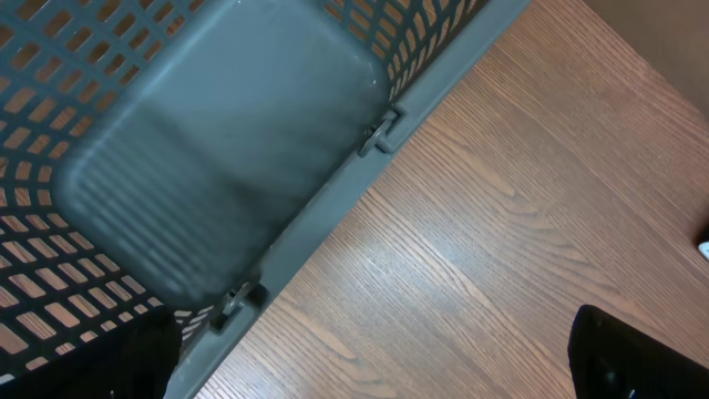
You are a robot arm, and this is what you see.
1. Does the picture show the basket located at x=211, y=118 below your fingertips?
no
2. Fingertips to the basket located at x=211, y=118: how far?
402 millimetres
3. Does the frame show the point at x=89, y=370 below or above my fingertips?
below
